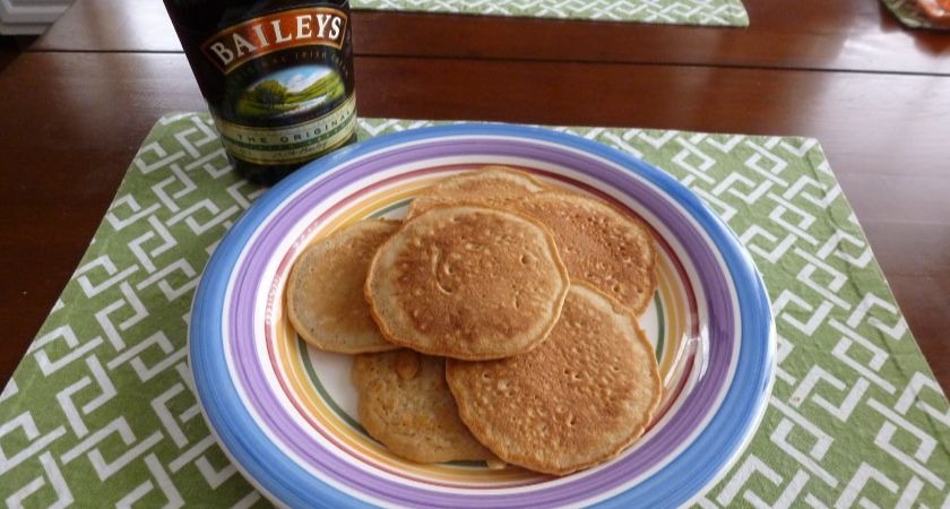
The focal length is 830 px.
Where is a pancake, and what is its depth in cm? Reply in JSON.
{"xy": [563, 390], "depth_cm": 38.8}
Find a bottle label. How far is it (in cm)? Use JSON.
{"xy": [275, 35], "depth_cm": 44.1}
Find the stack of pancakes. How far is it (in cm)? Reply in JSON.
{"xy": [491, 322], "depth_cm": 39.3}
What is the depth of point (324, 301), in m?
0.431
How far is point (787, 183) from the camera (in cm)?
54.4
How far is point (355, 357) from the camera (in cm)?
41.9
